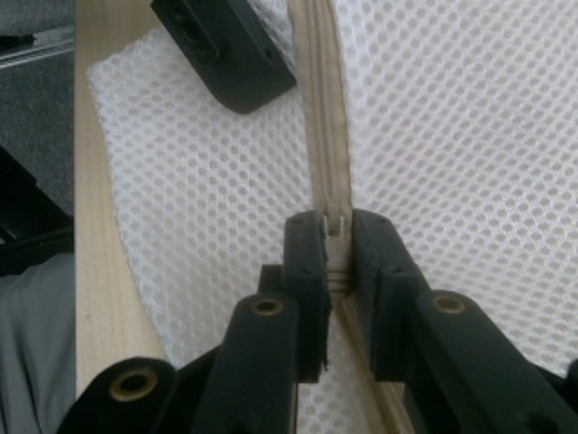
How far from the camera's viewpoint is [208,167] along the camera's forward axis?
13.6 cm

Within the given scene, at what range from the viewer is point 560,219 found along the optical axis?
108 millimetres

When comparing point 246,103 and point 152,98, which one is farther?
point 152,98

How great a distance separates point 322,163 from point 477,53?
0.204ft

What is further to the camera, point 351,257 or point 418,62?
point 418,62

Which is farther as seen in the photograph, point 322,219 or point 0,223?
point 0,223

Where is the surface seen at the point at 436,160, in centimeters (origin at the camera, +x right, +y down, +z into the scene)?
(4.4, -1.7, 11.6)

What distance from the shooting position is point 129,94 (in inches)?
5.68

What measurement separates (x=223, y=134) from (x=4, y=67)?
3.985 feet

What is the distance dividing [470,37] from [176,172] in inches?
4.11

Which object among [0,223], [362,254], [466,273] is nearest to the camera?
[362,254]

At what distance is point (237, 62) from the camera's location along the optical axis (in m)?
0.122

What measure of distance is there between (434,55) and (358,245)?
2.68 inches

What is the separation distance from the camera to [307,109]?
0.357ft

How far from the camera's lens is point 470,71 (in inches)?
4.67

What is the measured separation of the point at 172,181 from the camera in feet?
0.448

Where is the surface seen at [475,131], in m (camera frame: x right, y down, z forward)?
(0.057, -0.026, 0.119)

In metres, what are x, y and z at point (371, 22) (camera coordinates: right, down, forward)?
(0.023, -0.055, 0.110)

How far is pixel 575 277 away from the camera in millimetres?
100

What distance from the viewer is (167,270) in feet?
0.433

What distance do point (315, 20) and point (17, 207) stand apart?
0.332 m

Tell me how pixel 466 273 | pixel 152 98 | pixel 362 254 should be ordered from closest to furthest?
pixel 362 254 → pixel 466 273 → pixel 152 98
